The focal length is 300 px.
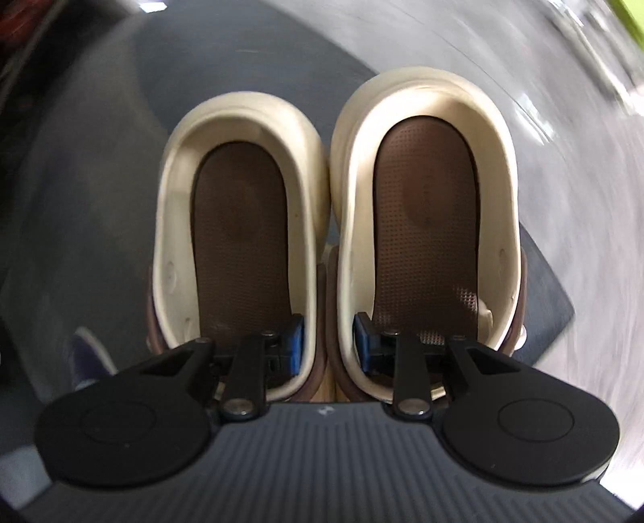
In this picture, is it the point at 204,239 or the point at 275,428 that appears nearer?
the point at 275,428

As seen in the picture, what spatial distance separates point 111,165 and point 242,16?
0.330 m

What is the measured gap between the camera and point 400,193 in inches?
5.35

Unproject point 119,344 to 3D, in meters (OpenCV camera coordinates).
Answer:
(-0.356, 0.165, 0.411)

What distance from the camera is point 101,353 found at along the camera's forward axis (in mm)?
420

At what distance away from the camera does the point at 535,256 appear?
0.372m

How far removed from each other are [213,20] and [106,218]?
380mm

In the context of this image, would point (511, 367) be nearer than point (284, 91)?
Yes

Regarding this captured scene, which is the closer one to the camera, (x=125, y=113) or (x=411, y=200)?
(x=411, y=200)

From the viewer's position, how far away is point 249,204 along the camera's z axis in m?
0.136

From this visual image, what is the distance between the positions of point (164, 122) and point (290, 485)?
1.583 ft

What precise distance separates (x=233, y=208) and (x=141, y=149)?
0.380 m

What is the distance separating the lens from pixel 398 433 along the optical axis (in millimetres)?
47

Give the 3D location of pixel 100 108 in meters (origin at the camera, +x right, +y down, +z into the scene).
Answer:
(-0.429, -0.269, 0.406)

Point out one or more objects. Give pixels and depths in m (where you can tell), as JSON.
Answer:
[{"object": "grey floor", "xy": [584, 169]}, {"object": "blue-grey mat", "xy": [226, 52], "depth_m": 0.366}]

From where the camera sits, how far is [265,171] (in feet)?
0.438

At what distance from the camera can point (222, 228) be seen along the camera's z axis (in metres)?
0.137

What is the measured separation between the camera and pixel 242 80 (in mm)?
363
